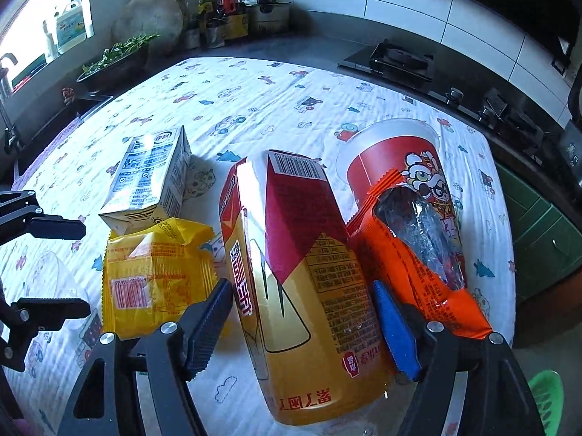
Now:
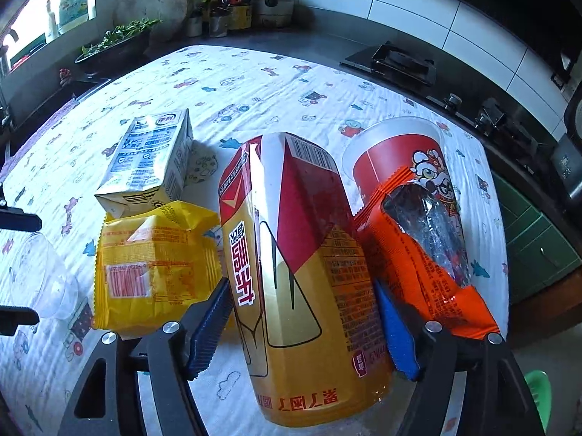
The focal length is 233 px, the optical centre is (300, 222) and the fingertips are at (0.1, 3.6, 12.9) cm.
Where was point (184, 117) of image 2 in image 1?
[180, 134]
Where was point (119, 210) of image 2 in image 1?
[122, 227]
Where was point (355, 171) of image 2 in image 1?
[348, 176]
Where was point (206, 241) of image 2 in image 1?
[202, 254]
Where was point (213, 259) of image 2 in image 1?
[209, 270]
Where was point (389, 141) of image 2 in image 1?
[382, 144]
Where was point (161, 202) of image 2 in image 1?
[160, 219]
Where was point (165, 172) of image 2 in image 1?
[161, 189]
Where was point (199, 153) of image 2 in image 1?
[197, 167]
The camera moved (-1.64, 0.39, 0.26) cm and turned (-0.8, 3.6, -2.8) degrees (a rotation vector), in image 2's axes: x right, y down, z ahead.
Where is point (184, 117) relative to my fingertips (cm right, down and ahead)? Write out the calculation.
Same point in image 1: (180, 134)
Lens distortion: large, but it mostly cancels out here
Corrected for the turn = (180, 134) rotated by (0.8, -3.6, 2.8) degrees = (165, 121)
Parallax in x = 165 - 184 = -19 px
Pixels from centre = 165 - 300 = -135 px
Depth = (focal length · move right - pixels from centre · move ahead) / parallax = (233 · (-1.64) - (-135) · 0.26) / (-19) = (-382.12 - (-35.1)) / (-19) = -347.02 / (-19) = 18.3 cm
Right of the camera ≈ -10.8 cm
Down from the camera ≈ -9.8 cm
From the fingertips = (right, down, depth) - fingertips = (-10.8, -9.8, 18.3) - (0.1, 3.6, 12.9) = (-10.9, -13.4, 5.4) cm
Would the fingertips close on that exact spot? no
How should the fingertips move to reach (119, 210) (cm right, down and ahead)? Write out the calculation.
Same point in image 1: (122, 227)
Lens distortion: too large to triangulate
Estimated depth ≈ 14.1 cm
Right of the camera ≈ -14.1 cm
Down from the camera ≈ -0.9 cm
From the fingertips = (right, down, depth) - fingertips = (-14.1, -0.9, 14.1) - (0.1, 3.6, 12.9) = (-14.2, -4.5, 1.2) cm
Would the fingertips close on that exact spot? no
